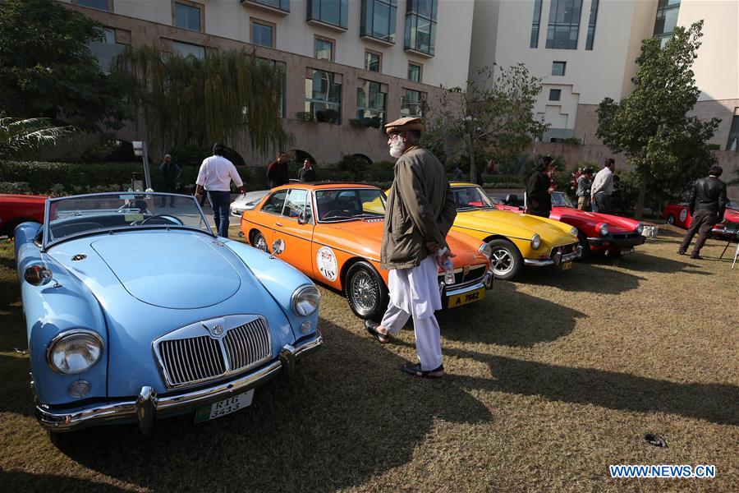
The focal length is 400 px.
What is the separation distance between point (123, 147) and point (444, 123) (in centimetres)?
1505

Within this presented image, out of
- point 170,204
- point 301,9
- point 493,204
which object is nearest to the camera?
point 170,204

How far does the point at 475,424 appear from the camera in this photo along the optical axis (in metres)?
2.92

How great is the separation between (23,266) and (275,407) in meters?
2.43

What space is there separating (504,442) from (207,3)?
25.6 metres

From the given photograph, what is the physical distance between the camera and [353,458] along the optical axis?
8.30 ft

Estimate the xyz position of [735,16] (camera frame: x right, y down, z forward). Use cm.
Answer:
(2551, -1606, 2806)

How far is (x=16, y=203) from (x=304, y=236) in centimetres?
482

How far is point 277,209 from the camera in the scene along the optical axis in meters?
6.06

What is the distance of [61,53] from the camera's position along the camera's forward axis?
1462 centimetres

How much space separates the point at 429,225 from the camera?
308cm

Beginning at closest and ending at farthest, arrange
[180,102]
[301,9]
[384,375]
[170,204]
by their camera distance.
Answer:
[384,375]
[170,204]
[180,102]
[301,9]

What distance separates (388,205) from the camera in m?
3.36

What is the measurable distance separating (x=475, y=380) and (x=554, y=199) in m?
6.87

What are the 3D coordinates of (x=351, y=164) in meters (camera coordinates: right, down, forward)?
(-1.08, -4.79, 23.58)

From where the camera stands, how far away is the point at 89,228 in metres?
3.86

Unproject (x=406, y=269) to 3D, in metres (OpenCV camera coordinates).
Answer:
(0.30, 0.19, 3.32)

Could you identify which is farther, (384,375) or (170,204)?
(170,204)

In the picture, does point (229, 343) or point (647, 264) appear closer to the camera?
point (229, 343)

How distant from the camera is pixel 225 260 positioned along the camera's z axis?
3387 millimetres

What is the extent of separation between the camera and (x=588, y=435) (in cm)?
286

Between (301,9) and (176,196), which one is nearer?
(176,196)

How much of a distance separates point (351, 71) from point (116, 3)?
13663 mm
